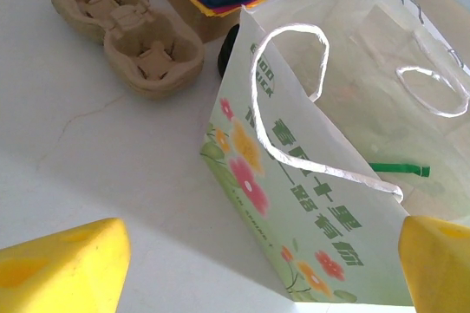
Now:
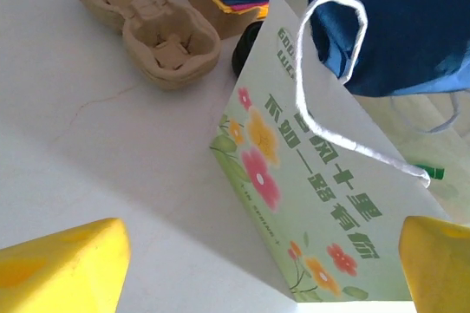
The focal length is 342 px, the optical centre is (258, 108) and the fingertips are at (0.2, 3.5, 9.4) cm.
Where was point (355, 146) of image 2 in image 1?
[325, 169]
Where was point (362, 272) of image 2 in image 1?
[348, 277]
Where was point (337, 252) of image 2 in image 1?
[324, 258]
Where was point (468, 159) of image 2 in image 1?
[452, 156]
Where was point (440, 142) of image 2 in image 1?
[424, 141]
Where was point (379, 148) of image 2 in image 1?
[351, 166]
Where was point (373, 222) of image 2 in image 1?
[354, 232]
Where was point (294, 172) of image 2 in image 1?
[278, 182]
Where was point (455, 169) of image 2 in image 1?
[441, 166]
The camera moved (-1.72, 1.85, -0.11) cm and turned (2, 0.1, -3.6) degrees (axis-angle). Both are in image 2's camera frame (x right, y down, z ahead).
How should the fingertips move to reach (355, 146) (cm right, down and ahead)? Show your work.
Same point in image 1: (325, 169)
Lens distortion: small
With the camera's turn undone = (325, 169) rotated by (-2, -0.1, 3.6) degrees = (320, 185)
Shift in y = 185 - 146 = 39 px
Pixels from centre = 185 - 108 = 77 px
Depth = (focal length · move down - pixels from centre · move ahead) / shift = (342 · 1.85 - 77 · (-0.11)) / 39 = (632.7 - (-8.47)) / 39 = 641.17 / 39 = 16.4 cm
Right of the camera = (x - centre x) · depth / focal length = (355 - 258) · 16.4 / 342 = 4.7 cm
Down from the camera = (y - centre y) · depth / focal length = (146 - 108) · 16.4 / 342 = 1.8 cm
From the fingertips = (right, down, depth) - fingertips = (4.7, 1.8, 16.4) - (0.2, 3.5, 9.4) = (4.5, -1.7, 7.0) cm
Is that point where the fingertips would close? no
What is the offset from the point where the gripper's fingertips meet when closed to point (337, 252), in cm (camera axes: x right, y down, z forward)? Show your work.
Same point in image 1: (324, 258)
Lens distortion: small
With the camera's turn undone = (324, 258) rotated by (-2, -0.1, 3.6) degrees = (314, 276)
Shift in y = 276 - 252 = 24 px
Pixels from centre = 276 - 108 = 168 px
Depth = (focal length · move down - pixels from centre · move ahead) / shift = (342 · 1.85 - 168 · (-0.11)) / 24 = (632.7 - (-18.48)) / 24 = 651.18 / 24 = 27.1 cm
Right of the camera = (x - centre x) · depth / focal length = (337 - 258) · 27.1 / 342 = 6.3 cm
Down from the camera = (y - centre y) · depth / focal length = (252 - 108) · 27.1 / 342 = 11.4 cm
From the fingertips = (right, down, depth) - fingertips = (6.3, 11.4, 27.1) - (0.2, 3.5, 9.4) = (6.1, 7.9, 17.7) cm
Is that point where the fingertips would close? no
